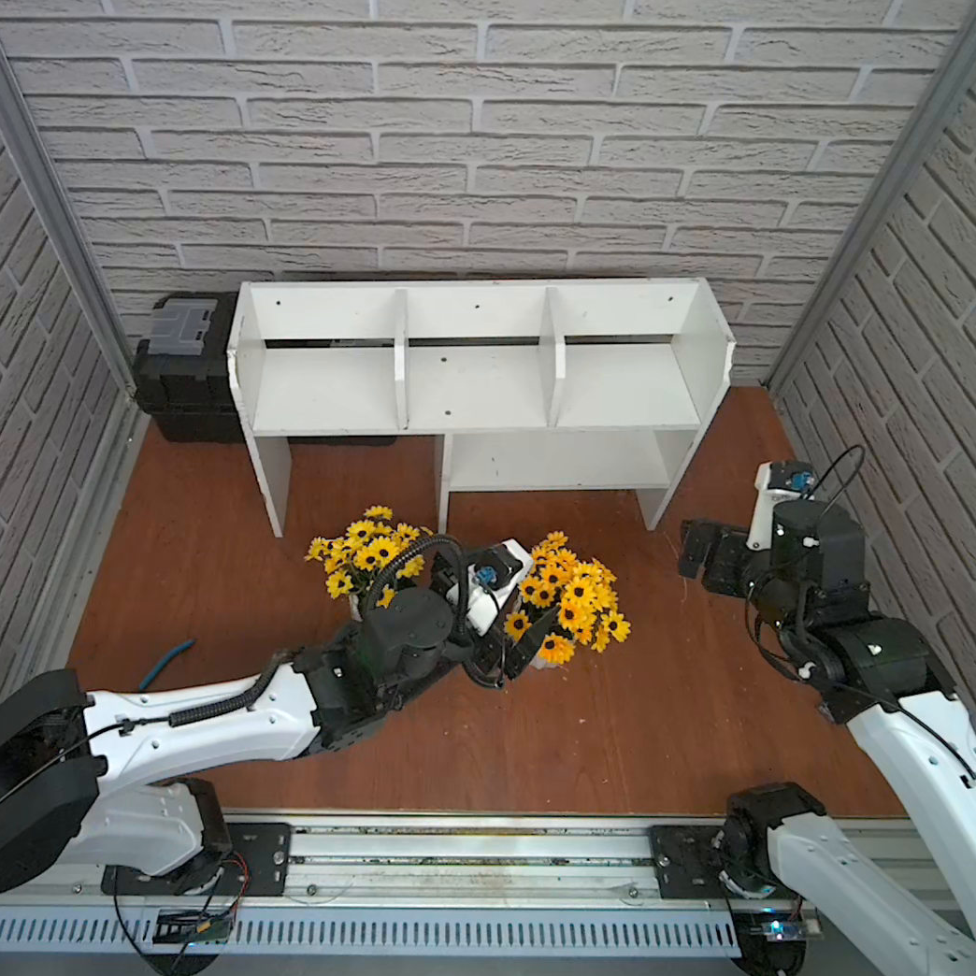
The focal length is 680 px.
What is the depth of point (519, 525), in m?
1.037
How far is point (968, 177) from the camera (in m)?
0.839
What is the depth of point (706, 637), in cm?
93.4
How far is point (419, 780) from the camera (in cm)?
81.3
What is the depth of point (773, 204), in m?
1.005
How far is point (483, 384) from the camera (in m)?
0.894
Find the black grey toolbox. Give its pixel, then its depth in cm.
(181, 372), 102.6 cm
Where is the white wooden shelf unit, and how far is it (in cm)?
(528, 381), 89.4 cm
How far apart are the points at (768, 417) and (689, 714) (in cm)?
59.5
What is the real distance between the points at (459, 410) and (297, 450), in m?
0.365
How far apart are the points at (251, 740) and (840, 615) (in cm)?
48.3
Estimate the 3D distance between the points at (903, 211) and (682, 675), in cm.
72.1
